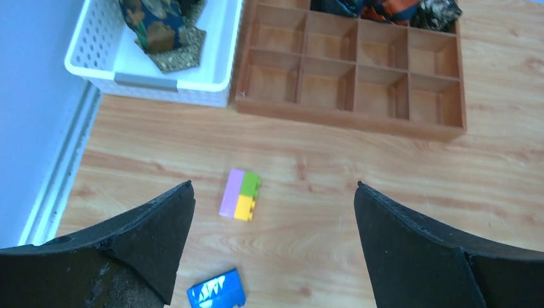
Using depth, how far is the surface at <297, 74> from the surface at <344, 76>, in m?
0.078 metres

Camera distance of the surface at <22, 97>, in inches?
14.6 inches

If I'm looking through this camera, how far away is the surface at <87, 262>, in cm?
6.4 centimetres

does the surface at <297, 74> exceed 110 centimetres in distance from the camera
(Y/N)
N

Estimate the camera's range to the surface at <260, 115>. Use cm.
43.9 centimetres

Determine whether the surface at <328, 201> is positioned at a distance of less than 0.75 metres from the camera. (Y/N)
Y

